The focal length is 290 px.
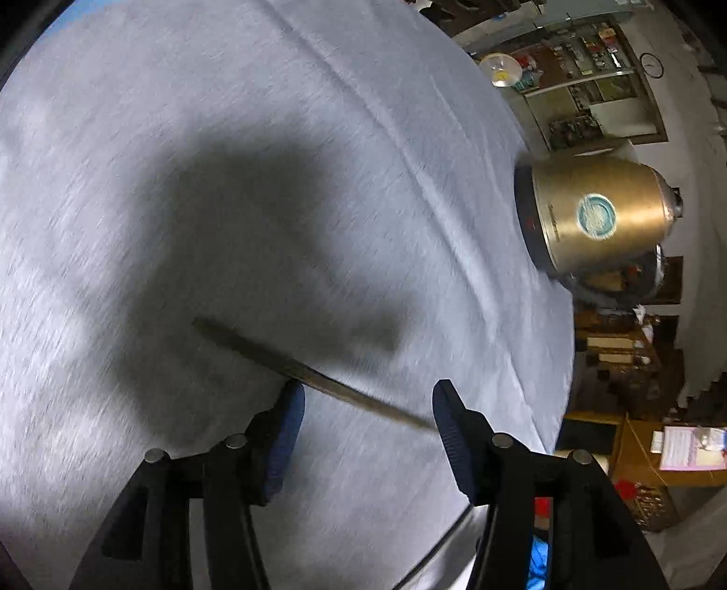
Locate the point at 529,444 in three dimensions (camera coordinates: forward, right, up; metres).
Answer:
(0.296, 0.220, -0.194)

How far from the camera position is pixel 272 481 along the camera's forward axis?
0.219 ft

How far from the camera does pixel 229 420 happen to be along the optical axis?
3.70 inches

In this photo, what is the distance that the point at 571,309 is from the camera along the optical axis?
461mm

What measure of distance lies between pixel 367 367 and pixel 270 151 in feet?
0.363

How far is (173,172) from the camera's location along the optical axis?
3.31 inches

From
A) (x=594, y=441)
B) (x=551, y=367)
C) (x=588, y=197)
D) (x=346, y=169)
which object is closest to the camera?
(x=346, y=169)

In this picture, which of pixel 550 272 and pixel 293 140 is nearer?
pixel 293 140

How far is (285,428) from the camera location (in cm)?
8.5

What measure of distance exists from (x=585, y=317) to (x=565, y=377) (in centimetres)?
292.5

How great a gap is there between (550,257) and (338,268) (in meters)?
0.295

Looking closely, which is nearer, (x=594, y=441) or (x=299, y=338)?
(x=299, y=338)

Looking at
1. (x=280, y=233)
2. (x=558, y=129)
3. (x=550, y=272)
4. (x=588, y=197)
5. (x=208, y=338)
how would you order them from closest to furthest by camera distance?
(x=208, y=338), (x=280, y=233), (x=588, y=197), (x=550, y=272), (x=558, y=129)

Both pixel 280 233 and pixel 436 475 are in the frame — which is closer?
pixel 280 233

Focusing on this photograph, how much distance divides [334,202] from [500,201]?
0.638 ft

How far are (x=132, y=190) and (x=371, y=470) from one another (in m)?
0.172

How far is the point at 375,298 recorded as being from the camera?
142 mm

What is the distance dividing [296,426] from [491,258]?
199 mm

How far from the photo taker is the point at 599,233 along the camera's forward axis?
239mm

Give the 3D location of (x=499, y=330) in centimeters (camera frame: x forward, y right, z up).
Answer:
(22.7, 11.7, -3.0)

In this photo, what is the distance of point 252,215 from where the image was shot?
0.345 ft

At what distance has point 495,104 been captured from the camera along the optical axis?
29.1 centimetres

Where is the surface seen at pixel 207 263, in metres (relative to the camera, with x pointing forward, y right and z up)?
(0.093, -0.057, 0.012)
